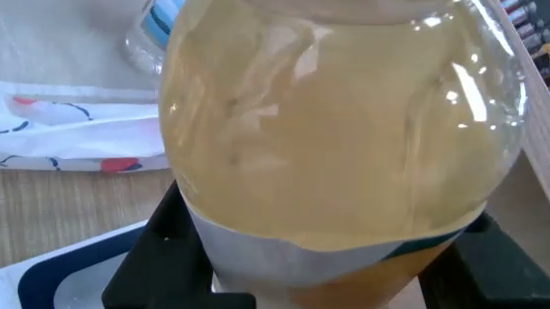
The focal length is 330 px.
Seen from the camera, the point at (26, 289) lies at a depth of 15.4 centimeters.
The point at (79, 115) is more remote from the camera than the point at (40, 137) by 3.6 centimeters.
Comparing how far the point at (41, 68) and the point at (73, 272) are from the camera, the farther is the point at (41, 68).
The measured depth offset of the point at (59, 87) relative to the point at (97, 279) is 8.1 centimeters.
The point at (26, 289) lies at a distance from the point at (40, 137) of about 7.9 centimeters.
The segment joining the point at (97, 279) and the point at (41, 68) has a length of 17.9 centimeters.
